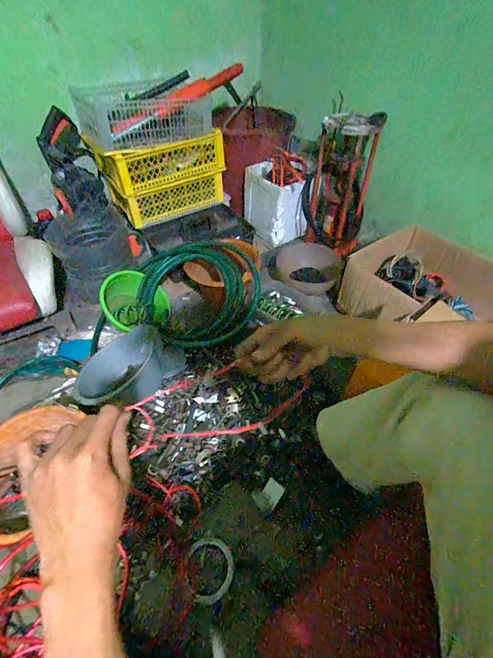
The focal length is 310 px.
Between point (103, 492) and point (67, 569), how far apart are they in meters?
0.050

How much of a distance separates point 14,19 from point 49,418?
112.8 centimetres

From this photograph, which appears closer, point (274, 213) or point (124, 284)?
point (124, 284)

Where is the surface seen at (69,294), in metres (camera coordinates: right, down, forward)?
(-0.584, -0.115, 1.023)

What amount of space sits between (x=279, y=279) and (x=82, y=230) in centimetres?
70.6

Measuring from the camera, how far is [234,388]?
84.7 cm

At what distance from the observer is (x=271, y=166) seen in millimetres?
1142

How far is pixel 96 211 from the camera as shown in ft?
3.570

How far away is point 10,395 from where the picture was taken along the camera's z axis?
2.826 ft

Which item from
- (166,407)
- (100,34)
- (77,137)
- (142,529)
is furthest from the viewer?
(77,137)

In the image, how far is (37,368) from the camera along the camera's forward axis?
2.932 ft

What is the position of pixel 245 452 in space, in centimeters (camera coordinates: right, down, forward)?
(-0.3, 29.6, 74.2)

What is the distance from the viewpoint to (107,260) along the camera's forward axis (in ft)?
3.631

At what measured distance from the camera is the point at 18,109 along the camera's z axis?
1.043 m

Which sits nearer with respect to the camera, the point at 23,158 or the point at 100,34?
the point at 100,34

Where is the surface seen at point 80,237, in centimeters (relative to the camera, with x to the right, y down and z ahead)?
(-57.5, -31.6, 107.3)

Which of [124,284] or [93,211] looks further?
[93,211]

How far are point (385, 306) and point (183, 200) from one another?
84.0 cm

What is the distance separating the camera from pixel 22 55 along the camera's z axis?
37.38 inches

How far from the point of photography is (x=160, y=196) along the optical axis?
114.9 centimetres

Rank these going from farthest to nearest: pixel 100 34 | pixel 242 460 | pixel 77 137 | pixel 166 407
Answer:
pixel 77 137, pixel 100 34, pixel 166 407, pixel 242 460

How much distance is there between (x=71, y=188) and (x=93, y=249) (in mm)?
202

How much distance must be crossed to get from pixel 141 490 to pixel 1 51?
4.332 feet
